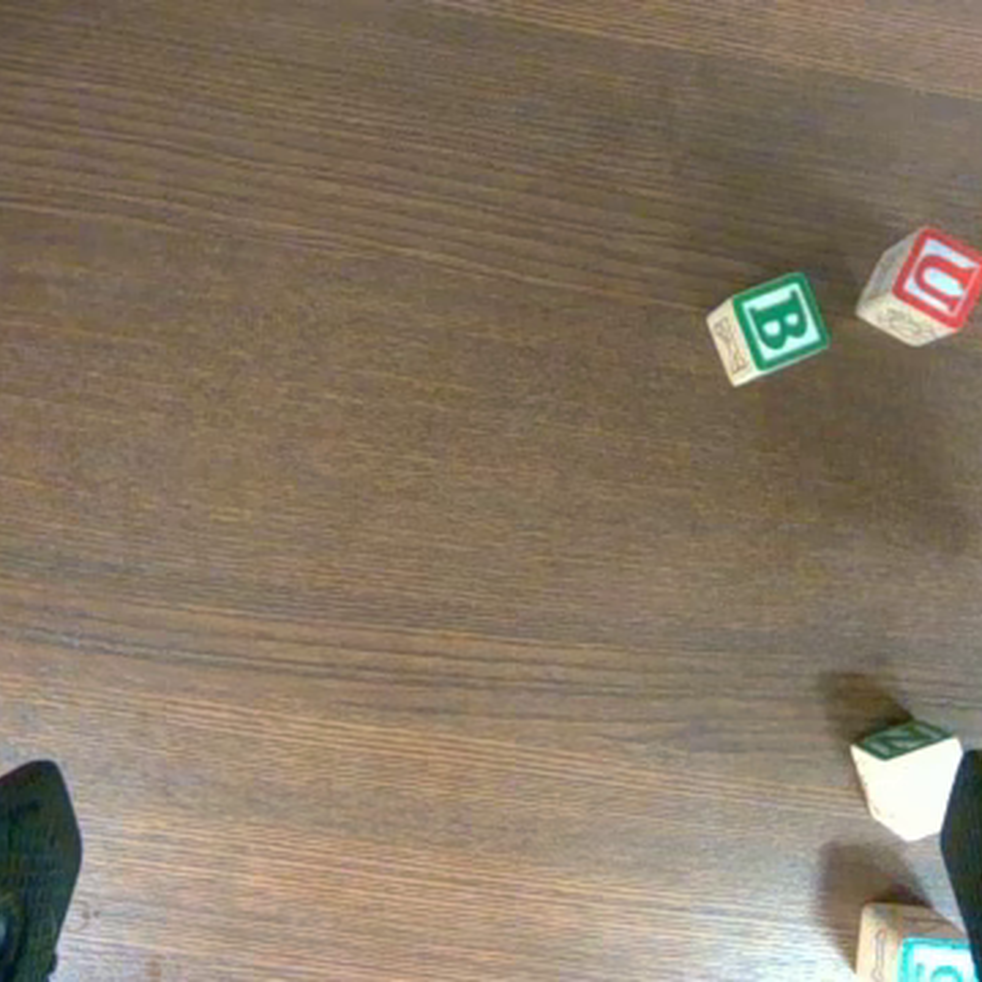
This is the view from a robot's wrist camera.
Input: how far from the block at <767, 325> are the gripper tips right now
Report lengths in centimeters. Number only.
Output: 25.9
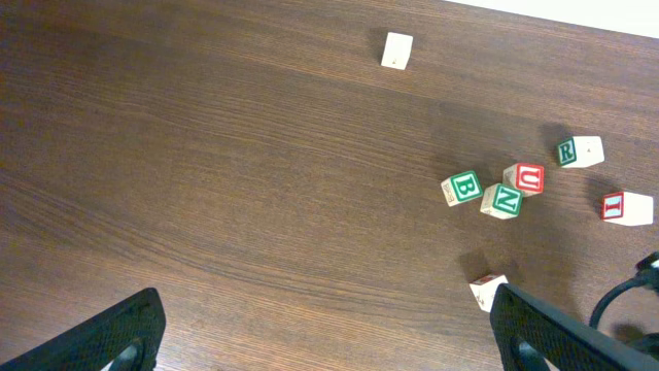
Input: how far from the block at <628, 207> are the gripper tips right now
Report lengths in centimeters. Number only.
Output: 42.2
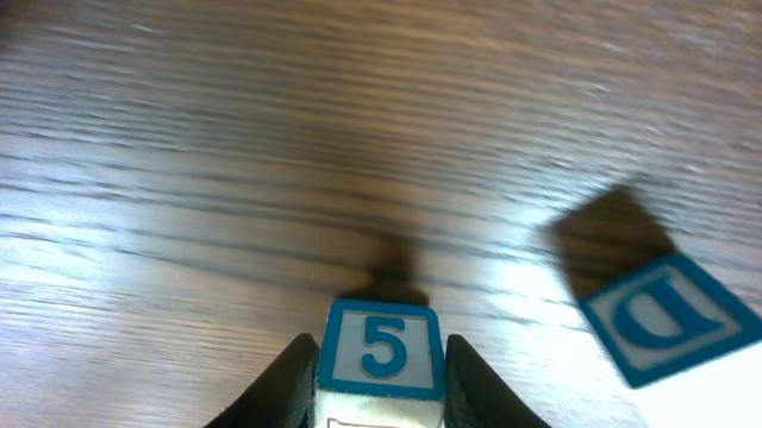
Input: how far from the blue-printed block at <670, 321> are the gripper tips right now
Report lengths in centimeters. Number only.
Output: 6.8
